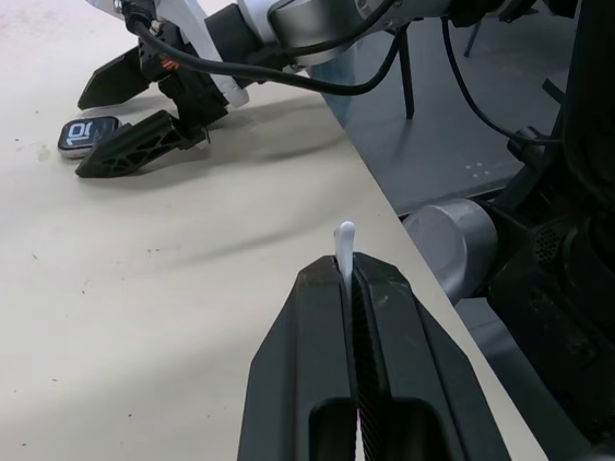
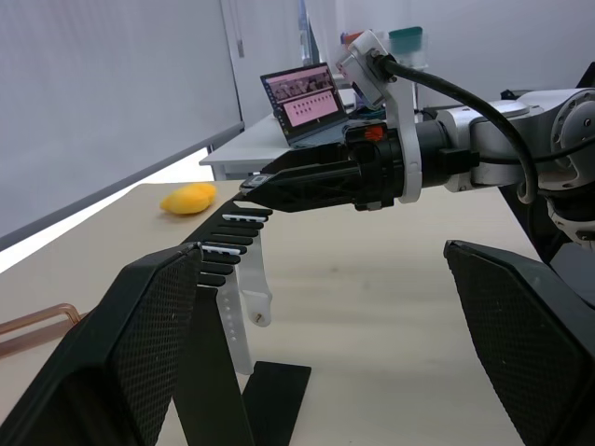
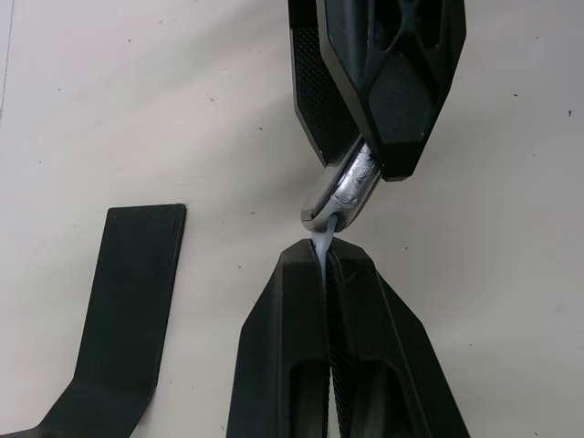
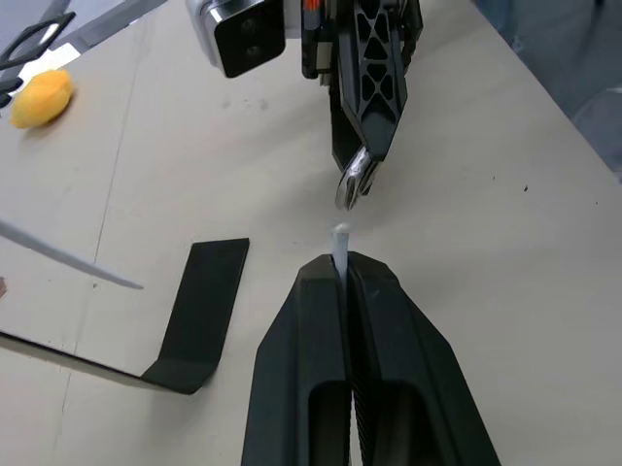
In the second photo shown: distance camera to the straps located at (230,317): 8.1 inches
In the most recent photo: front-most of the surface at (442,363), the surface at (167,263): the surface at (442,363)
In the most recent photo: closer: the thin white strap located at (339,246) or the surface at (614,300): the thin white strap located at (339,246)
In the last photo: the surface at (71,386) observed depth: 11.7 inches
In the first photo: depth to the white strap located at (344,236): 3.6 inches
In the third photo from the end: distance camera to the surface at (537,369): 2.6 inches
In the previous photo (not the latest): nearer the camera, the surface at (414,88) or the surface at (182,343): the surface at (414,88)
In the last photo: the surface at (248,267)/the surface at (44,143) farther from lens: the surface at (44,143)
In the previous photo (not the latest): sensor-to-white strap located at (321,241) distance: 3.3 inches
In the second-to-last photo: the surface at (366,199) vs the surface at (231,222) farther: the surface at (231,222)
